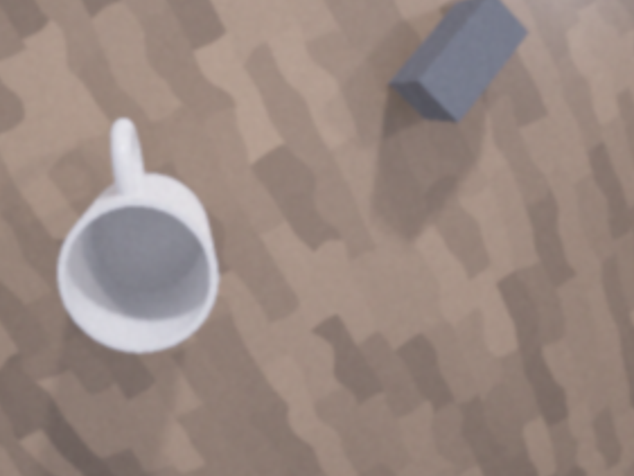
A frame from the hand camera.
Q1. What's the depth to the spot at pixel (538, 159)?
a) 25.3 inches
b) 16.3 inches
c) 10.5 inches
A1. b)

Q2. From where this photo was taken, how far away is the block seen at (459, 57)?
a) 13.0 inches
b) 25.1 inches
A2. a)

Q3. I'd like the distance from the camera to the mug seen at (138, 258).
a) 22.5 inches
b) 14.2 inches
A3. b)

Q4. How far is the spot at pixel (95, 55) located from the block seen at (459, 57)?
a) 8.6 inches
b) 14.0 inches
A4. a)

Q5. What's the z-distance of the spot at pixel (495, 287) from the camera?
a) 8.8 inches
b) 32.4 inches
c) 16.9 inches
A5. c)

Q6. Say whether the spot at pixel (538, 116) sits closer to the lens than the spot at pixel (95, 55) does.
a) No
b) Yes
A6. a)

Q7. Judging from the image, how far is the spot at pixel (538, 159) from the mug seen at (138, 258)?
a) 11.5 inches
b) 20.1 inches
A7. a)

